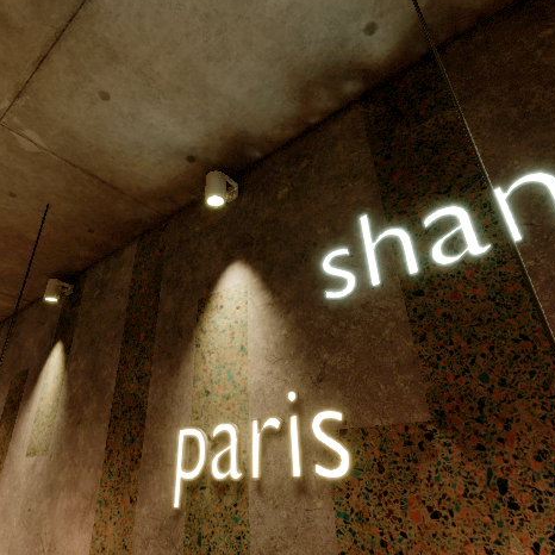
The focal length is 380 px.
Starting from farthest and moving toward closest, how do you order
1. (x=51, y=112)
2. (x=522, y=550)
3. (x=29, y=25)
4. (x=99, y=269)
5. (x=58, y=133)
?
(x=99, y=269)
(x=58, y=133)
(x=51, y=112)
(x=29, y=25)
(x=522, y=550)

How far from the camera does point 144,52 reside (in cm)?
216

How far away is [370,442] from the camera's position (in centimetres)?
177

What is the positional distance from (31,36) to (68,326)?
3033 millimetres

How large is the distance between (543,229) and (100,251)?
12.7 feet

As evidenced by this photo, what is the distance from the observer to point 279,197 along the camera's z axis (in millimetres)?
2728

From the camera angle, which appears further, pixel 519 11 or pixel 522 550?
pixel 519 11

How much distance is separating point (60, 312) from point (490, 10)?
4.81 m

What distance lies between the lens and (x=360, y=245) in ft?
7.12

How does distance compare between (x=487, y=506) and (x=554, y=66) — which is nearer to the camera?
(x=487, y=506)

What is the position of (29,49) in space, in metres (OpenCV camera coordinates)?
(-1.45, -1.33, 2.08)

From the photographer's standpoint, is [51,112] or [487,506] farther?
[51,112]

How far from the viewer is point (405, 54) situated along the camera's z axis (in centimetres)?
231

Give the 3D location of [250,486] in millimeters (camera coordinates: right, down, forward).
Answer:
(-151, 1117, 2053)

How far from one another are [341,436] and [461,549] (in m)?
0.59

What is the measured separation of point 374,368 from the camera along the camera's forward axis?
1.88m

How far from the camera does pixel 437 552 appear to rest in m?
1.49

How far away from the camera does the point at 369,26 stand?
2.15 metres

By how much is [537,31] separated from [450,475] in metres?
2.13

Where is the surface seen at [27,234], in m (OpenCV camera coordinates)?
(-2.55, -0.44, 3.68)

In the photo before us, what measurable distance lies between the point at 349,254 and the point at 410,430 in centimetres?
93

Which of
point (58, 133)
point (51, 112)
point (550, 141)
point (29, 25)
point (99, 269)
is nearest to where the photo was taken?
point (550, 141)

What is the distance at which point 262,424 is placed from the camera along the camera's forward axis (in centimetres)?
212
